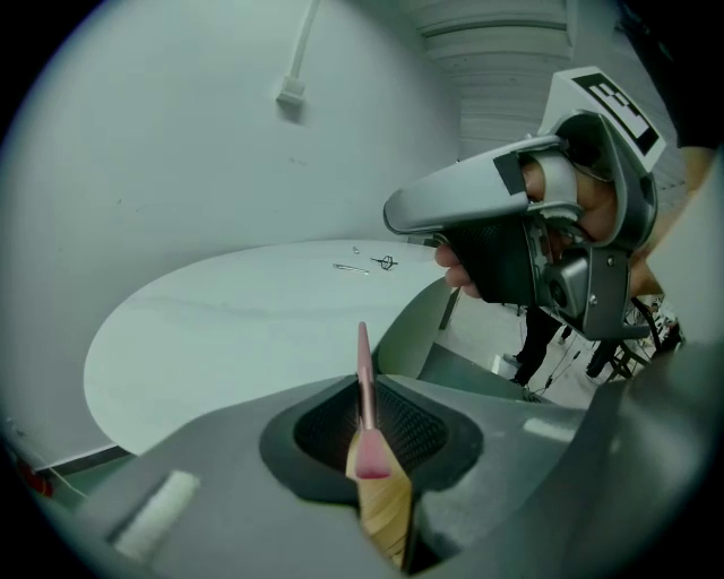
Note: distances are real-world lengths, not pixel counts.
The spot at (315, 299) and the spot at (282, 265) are 19.9 cm apart.
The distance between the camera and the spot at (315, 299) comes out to 26.4 cm.
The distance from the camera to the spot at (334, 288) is 30.5 cm.
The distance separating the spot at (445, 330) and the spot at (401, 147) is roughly 196.8 cm.
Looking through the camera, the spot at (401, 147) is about 86.7 cm away.
